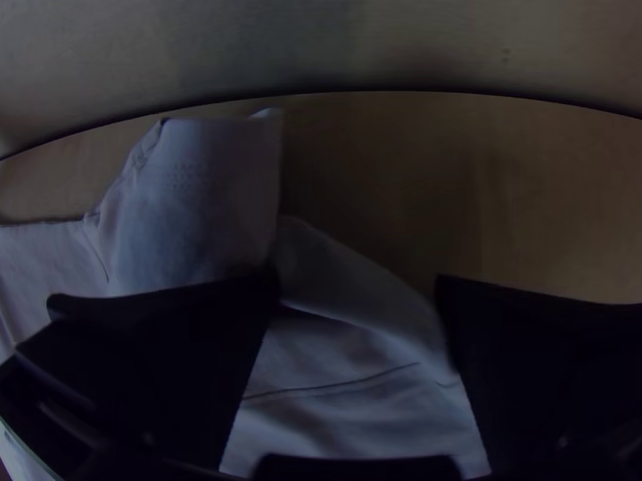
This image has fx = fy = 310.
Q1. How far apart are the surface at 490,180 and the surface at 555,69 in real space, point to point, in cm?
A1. Approximately 8.0 centimetres.

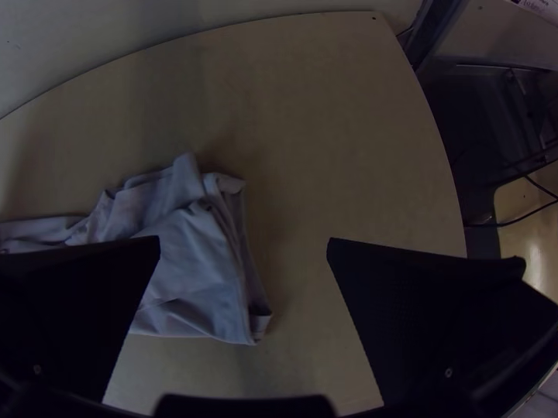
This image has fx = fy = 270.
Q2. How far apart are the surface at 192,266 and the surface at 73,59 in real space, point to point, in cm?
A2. Approximately 41.9 centimetres.

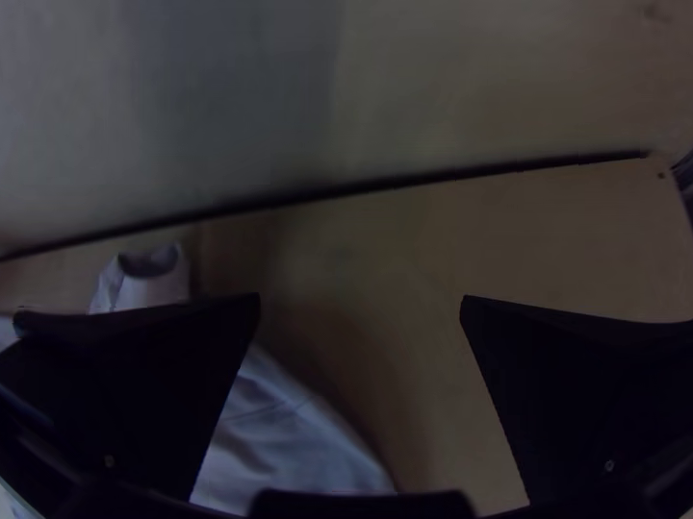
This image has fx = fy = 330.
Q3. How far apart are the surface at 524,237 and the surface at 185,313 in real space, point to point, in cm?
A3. Approximately 20.3 centimetres.

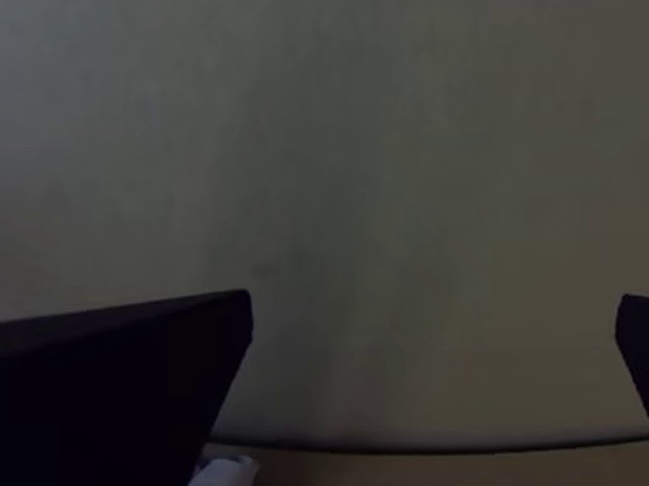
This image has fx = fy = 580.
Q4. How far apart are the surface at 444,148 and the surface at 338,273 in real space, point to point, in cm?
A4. Approximately 11.4 centimetres.

